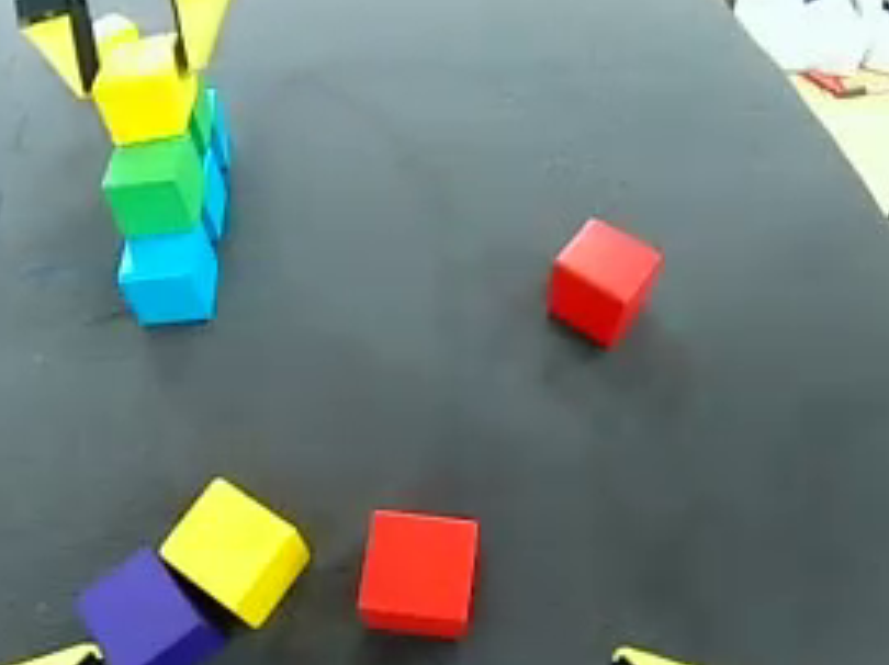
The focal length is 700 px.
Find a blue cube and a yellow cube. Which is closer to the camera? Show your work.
Blue cube: at (166, 274), depth: about 25.1 cm
Yellow cube: at (238, 554), depth: about 19.4 cm
Comparison: 19.4 < 25.1
Closer: yellow cube
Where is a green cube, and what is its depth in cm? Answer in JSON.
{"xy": [149, 179], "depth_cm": 23.5}
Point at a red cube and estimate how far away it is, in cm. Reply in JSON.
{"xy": [604, 274], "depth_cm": 23.0}
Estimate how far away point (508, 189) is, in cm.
29.4
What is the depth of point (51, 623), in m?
0.218
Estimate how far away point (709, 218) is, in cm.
27.7
